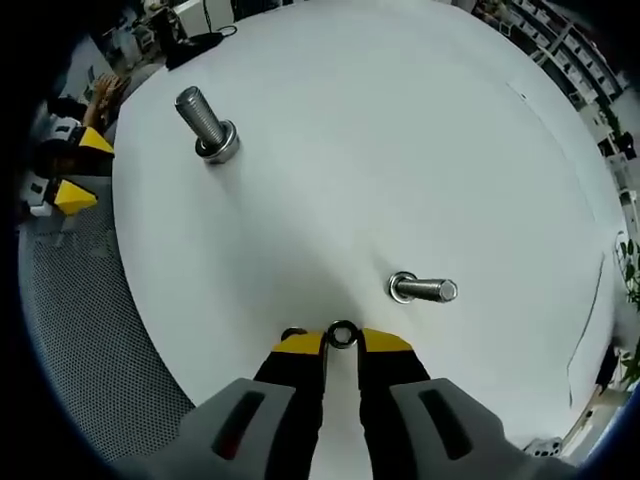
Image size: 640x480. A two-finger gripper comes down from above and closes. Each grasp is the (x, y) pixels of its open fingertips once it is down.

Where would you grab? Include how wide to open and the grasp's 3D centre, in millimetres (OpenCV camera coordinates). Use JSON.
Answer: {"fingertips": [[382, 253], [450, 318]], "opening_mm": 53, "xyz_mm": [45, 25, 100]}

